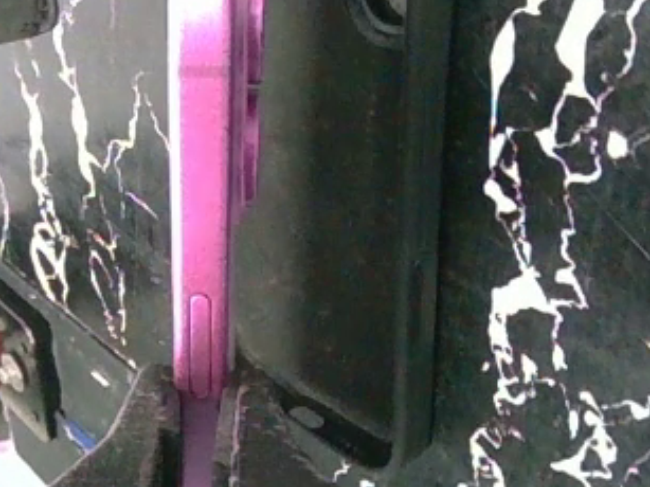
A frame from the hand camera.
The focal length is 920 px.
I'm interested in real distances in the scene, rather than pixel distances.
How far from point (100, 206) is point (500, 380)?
A string stretched from point (500, 380) to point (100, 206) would measure 163 mm.
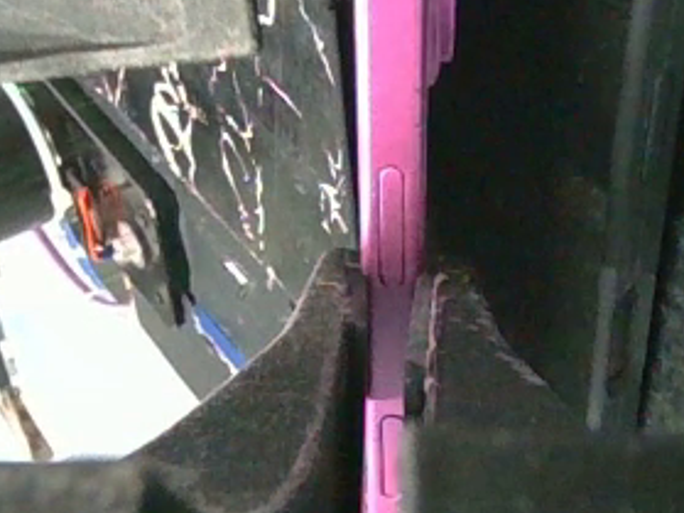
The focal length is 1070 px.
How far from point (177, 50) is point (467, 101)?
A string stretched from point (467, 101) to point (177, 50) would measure 52 mm.
